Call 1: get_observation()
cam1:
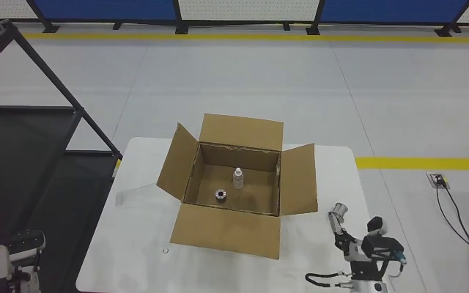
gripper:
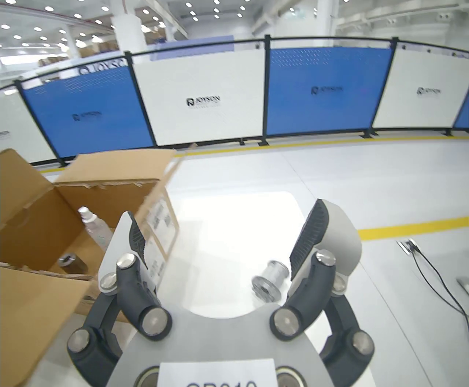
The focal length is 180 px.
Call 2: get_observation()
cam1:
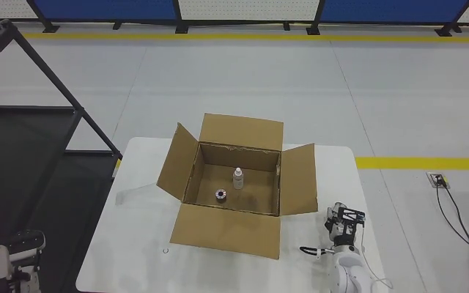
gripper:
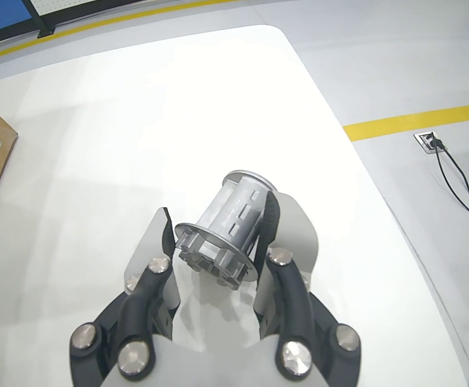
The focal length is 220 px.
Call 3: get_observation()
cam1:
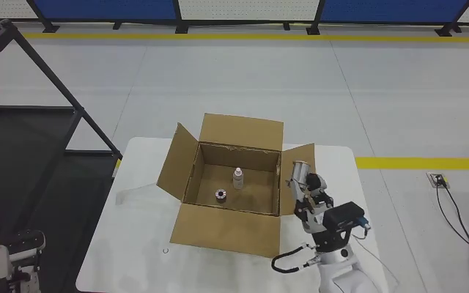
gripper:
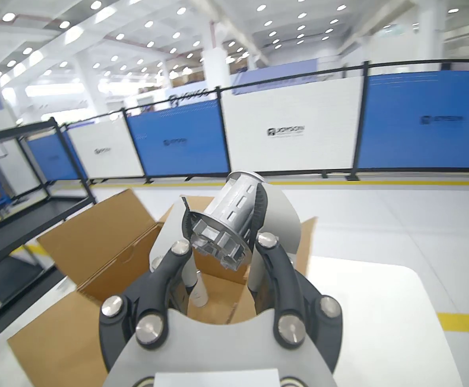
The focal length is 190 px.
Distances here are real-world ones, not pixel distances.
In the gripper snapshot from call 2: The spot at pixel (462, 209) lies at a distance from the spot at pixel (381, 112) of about 54 cm.
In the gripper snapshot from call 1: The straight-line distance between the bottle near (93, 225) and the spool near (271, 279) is 37 cm.
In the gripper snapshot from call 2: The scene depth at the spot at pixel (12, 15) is 145 cm.
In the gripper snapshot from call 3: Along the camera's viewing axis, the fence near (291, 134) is 224 cm out.
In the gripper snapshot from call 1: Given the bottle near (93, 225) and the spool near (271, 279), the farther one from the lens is the bottle.
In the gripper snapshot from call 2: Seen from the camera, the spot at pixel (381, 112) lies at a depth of 109 cm.
